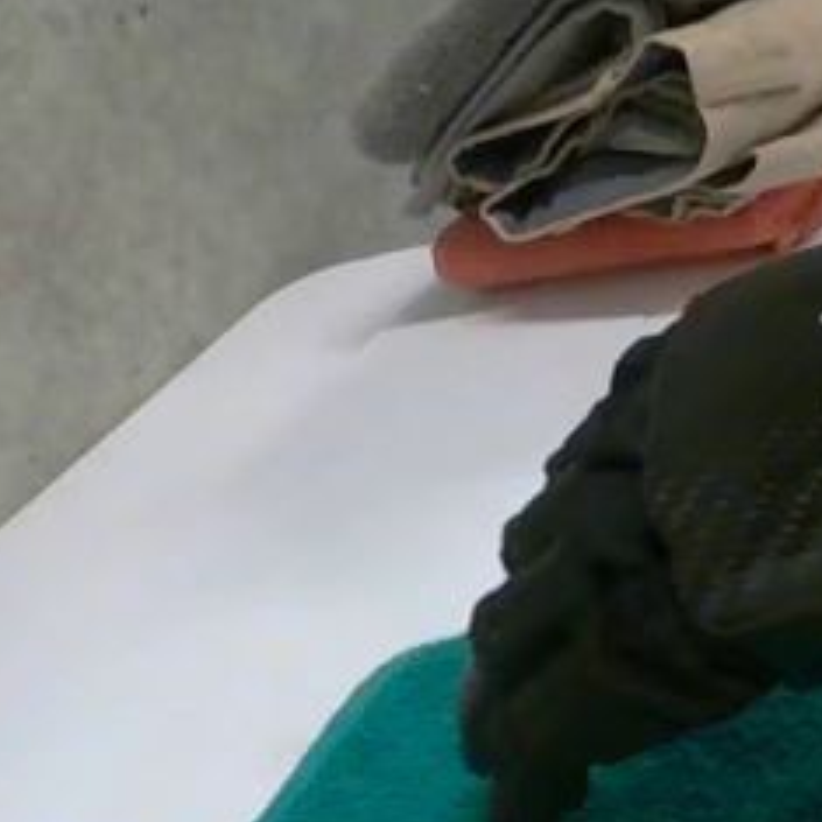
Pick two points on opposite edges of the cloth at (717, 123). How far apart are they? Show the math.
Physical size ≈ 7.7 cm
Edges: (671, 28), (752, 195)
Apparent size = √((752 − 671)² + (195 − 28)²) = 186 px
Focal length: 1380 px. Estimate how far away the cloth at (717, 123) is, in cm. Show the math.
Depth = focal length × physical size ÷ apparent size = 1380 × 7.7 ÷ 186 = 57.1 cm
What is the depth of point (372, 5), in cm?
110.2
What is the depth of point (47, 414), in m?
0.802
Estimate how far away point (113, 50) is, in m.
0.884
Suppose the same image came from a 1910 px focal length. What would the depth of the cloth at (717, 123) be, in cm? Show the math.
Depth = focal length × physical size ÷ apparent size = 1910 × 7.7 ÷ 186 = 79.1 cm
